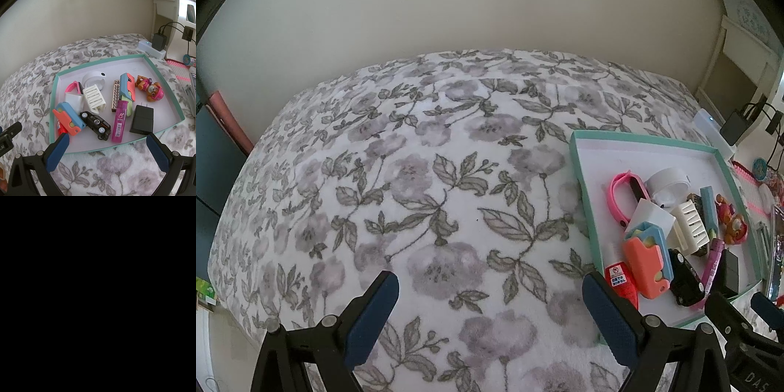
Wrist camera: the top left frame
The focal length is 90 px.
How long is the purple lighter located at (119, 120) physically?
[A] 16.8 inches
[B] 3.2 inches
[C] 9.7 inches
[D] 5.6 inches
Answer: [B] 3.2 inches
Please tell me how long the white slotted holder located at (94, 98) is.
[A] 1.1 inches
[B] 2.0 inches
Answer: [B] 2.0 inches
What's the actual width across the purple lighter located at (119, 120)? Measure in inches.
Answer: 0.8 inches
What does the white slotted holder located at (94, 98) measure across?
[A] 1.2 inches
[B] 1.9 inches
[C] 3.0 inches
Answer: [A] 1.2 inches
